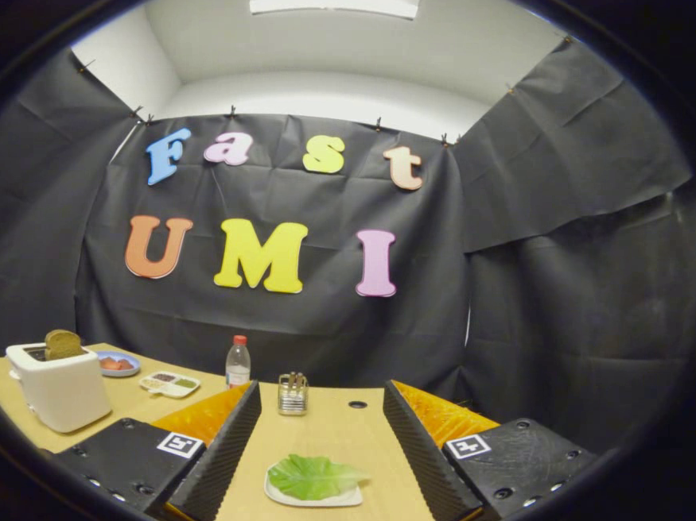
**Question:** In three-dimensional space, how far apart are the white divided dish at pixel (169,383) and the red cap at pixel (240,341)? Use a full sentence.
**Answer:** The vector from the white divided dish at pixel (169,383) to the red cap at pixel (240,341) has a length of 29.7 centimeters.

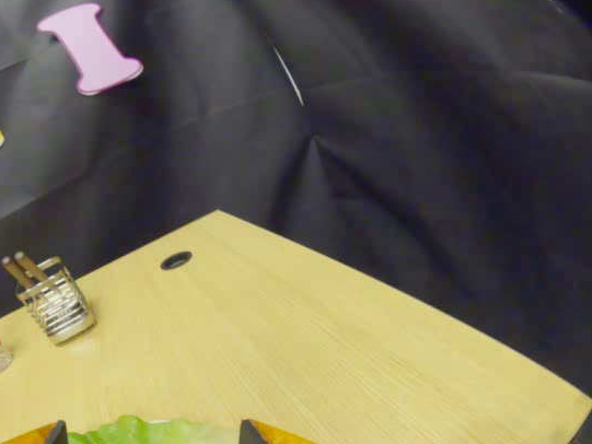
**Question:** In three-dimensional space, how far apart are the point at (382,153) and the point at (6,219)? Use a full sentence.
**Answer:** The vector from the point at (382,153) to the point at (6,219) has a length of 85.4 centimeters.

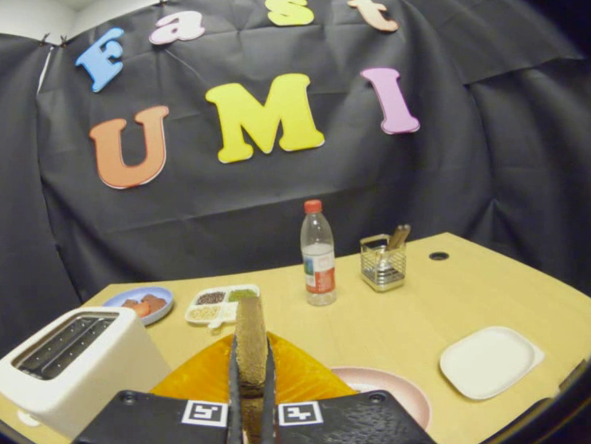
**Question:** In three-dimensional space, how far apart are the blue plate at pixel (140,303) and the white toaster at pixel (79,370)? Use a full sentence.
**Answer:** The vector from the blue plate at pixel (140,303) to the white toaster at pixel (79,370) has a length of 46.2 centimeters.

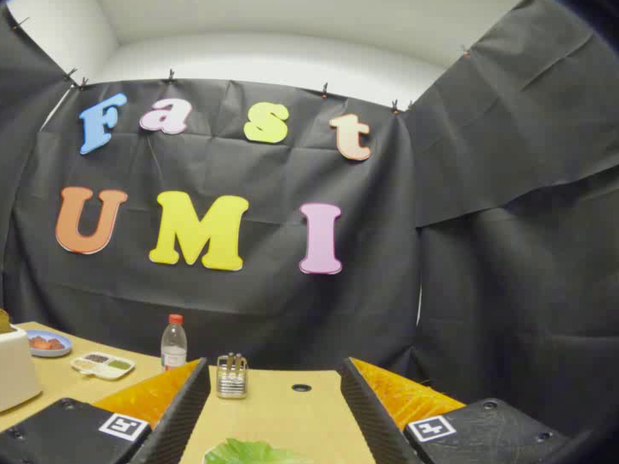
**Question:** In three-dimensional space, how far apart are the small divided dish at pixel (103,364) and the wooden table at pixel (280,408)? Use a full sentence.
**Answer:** The vector from the small divided dish at pixel (103,364) to the wooden table at pixel (280,408) has a length of 48.8 centimeters.

